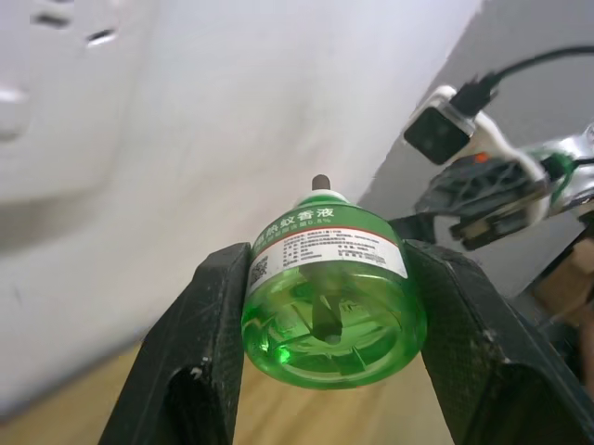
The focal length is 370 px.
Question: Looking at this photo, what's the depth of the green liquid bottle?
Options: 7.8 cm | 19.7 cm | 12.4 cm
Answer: 7.8 cm

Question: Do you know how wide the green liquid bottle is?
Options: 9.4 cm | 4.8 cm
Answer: 4.8 cm

